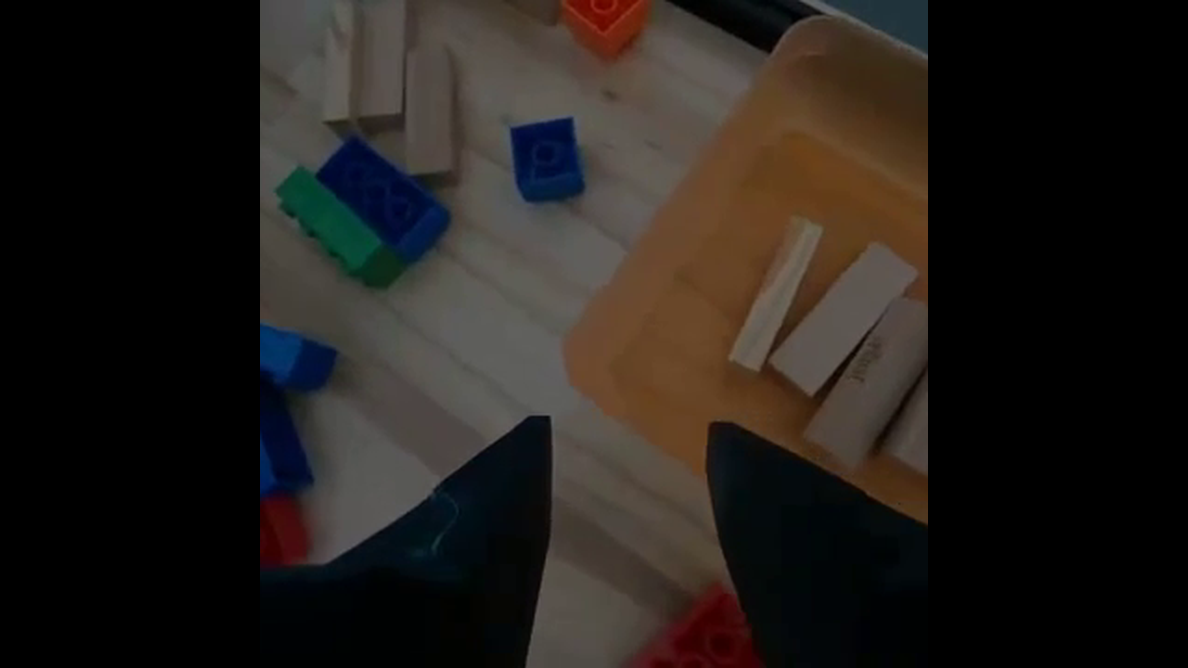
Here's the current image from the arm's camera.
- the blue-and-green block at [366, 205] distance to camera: 29.5 cm
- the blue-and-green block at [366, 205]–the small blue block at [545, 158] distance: 9.1 cm
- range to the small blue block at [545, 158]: 29.8 cm
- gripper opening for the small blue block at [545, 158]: 3.4 cm
